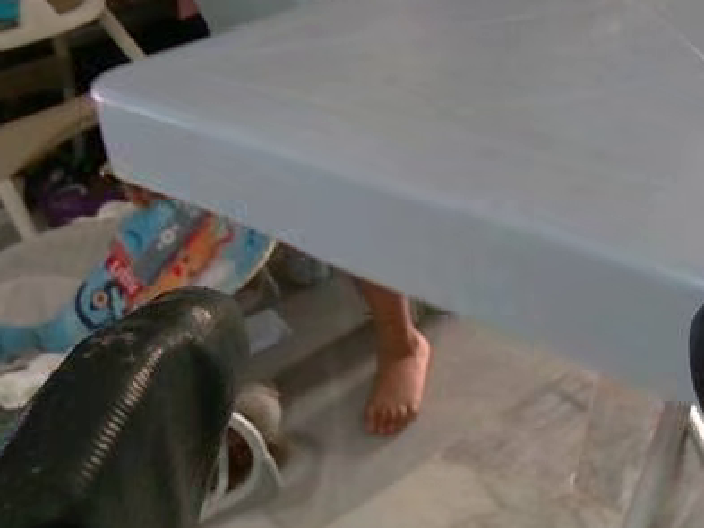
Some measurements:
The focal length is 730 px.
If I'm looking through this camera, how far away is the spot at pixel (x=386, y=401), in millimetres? 1181 mm, roughly.
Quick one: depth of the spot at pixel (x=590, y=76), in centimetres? Estimated at 30.2 cm.
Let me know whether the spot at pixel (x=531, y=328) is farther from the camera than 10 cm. yes
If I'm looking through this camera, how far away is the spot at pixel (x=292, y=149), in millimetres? Around 271 mm.
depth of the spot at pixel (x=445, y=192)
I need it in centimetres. About 23.1 cm.
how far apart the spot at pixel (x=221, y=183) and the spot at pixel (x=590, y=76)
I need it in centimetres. That's roughly 16.0 cm.
